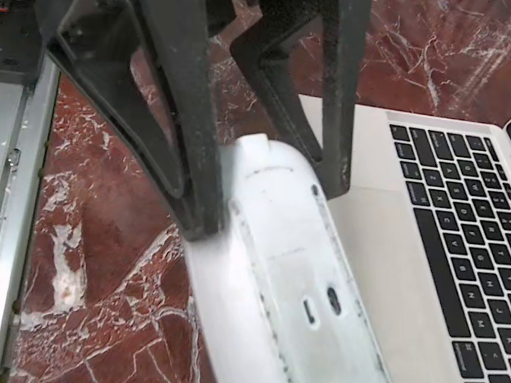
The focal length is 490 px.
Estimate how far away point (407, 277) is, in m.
0.330
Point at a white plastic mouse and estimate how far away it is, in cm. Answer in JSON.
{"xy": [299, 370], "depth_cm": 12.8}
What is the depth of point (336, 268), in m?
0.150
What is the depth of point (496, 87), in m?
0.508
